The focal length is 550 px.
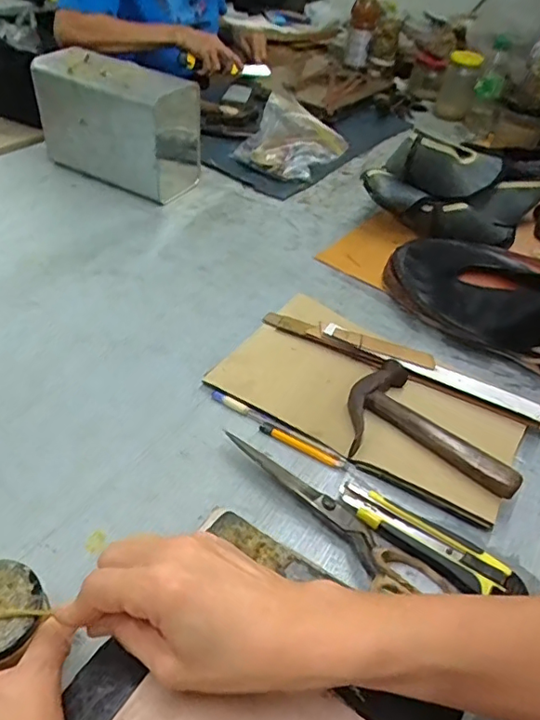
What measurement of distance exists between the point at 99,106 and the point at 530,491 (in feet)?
2.399

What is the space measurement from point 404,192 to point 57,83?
0.531 meters

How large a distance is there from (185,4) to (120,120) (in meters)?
0.726

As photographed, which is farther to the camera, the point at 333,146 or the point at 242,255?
the point at 333,146

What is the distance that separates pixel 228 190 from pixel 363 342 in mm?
435

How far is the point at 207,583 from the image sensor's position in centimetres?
28.1

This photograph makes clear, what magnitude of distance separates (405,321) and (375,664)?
0.464 m

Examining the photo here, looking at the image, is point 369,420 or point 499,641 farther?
point 369,420

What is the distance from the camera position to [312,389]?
56.2 cm

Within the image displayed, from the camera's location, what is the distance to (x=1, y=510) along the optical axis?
1.430ft

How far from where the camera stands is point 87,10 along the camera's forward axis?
1.181 meters

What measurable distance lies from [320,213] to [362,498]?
0.547 meters

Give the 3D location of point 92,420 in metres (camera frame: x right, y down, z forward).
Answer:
(-0.169, 0.057, 0.520)

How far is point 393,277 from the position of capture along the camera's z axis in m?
0.700

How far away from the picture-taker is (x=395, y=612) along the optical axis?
0.975 ft

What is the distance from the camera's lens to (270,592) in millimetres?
295

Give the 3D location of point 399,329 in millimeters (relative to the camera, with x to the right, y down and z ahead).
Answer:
(158, -37, 669)

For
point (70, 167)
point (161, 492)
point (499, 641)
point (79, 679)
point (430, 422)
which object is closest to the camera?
point (499, 641)

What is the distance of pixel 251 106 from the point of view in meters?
1.208

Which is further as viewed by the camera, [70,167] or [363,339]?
[70,167]

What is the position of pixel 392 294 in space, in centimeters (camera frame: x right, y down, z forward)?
(15.8, -8.5, 70.8)

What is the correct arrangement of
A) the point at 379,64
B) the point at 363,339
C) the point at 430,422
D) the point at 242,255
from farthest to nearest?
the point at 379,64
the point at 242,255
the point at 363,339
the point at 430,422

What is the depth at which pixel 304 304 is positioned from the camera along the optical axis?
0.654 metres
